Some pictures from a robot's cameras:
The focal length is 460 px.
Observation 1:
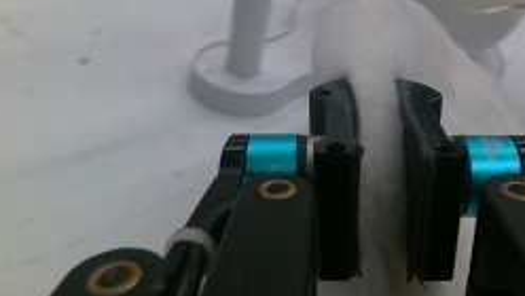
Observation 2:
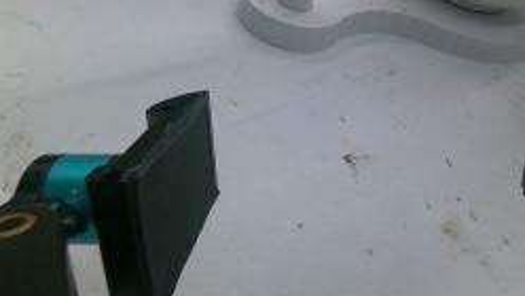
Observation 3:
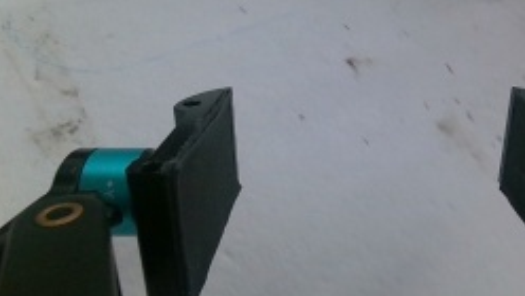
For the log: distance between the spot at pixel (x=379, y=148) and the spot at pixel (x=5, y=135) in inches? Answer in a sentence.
From the spot at pixel (x=379, y=148) to the spot at pixel (x=5, y=135) it is 5.2 in.
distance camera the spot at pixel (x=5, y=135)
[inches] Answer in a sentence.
From the viewpoint of this photo, the spot at pixel (x=5, y=135) is 6.6 in away.
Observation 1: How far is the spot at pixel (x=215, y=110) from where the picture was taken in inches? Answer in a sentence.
The estimated depth of the spot at pixel (x=215, y=110) from the camera is 10.3 in.
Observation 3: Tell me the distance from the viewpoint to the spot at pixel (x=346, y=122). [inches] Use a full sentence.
The distance between the camera and the spot at pixel (x=346, y=122) comes out to 7.4 in.
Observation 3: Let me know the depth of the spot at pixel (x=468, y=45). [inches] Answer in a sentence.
The spot at pixel (x=468, y=45) appears at a camera distance of 9.0 in.
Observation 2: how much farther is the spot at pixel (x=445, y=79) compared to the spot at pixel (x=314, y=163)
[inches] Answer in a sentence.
How much farther the spot at pixel (x=445, y=79) is than the spot at pixel (x=314, y=163) from the camera: 2.4 in.
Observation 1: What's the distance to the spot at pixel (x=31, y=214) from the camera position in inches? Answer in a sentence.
The distance between the lens and the spot at pixel (x=31, y=214) is 7.8 in.
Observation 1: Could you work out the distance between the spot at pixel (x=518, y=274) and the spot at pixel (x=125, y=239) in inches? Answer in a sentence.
A string stretched from the spot at pixel (x=518, y=274) to the spot at pixel (x=125, y=239) would measure 6.3 in.
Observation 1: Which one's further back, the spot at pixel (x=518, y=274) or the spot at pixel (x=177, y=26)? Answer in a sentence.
Of the pair the spot at pixel (x=518, y=274) and the spot at pixel (x=177, y=26), the one farther out is the spot at pixel (x=177, y=26).
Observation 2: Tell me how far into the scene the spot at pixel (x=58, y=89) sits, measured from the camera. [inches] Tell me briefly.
The spot at pixel (x=58, y=89) sits 7.8 in from the camera.
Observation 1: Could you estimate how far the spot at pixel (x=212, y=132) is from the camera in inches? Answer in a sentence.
The camera sees the spot at pixel (x=212, y=132) at a depth of 9.7 in.
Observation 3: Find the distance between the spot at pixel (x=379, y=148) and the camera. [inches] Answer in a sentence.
The spot at pixel (x=379, y=148) appears at a camera distance of 7.1 in.
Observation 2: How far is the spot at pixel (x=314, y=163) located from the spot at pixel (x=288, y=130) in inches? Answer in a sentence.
Between the spot at pixel (x=314, y=163) and the spot at pixel (x=288, y=130), the distance is 0.8 in.
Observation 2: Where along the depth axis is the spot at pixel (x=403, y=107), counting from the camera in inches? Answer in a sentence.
The spot at pixel (x=403, y=107) has a depth from the camera of 9.2 in.
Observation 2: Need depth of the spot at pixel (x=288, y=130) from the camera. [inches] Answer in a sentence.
Seen from the camera, the spot at pixel (x=288, y=130) lies at a depth of 8.1 in.
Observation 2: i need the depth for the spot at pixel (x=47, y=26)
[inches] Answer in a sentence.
The range from the camera to the spot at pixel (x=47, y=26) is 8.8 in.
